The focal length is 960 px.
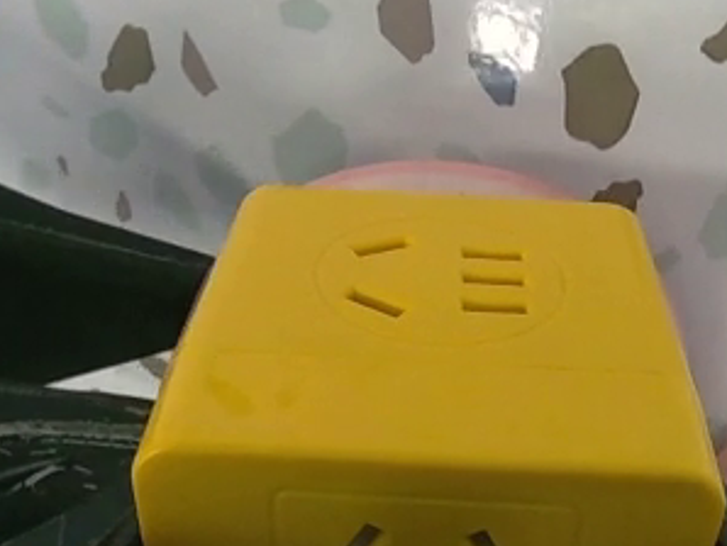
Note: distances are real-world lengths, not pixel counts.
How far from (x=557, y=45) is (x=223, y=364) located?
0.329ft

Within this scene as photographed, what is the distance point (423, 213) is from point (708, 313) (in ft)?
0.253

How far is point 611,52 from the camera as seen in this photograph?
0.169 m

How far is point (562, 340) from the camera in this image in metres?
0.107

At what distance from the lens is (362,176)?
0.679ft

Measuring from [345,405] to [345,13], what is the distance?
0.116 m

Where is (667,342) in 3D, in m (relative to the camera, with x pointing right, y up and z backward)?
(0.035, -0.008, -0.108)

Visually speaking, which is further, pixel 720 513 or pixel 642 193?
pixel 642 193

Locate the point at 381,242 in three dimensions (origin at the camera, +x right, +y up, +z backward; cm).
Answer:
(0.3, 0.4, -12.6)

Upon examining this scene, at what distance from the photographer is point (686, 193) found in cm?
17.3

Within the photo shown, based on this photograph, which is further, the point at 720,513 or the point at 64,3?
the point at 64,3

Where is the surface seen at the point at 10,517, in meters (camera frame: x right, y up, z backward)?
(-0.057, -0.040, -0.156)

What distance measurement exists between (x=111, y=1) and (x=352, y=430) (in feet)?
0.520

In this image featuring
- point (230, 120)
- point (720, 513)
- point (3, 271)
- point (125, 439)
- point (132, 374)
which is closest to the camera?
point (720, 513)

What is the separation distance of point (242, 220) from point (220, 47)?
0.091 m

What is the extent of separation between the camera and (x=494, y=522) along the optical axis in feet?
0.306

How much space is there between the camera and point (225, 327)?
109 mm

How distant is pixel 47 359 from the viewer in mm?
197

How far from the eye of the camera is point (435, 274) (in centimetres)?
11.9

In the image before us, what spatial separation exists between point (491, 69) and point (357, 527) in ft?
0.363

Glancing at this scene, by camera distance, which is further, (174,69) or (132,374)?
(132,374)

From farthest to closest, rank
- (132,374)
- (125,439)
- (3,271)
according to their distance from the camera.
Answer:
(132,374)
(3,271)
(125,439)

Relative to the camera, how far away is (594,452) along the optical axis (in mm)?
91
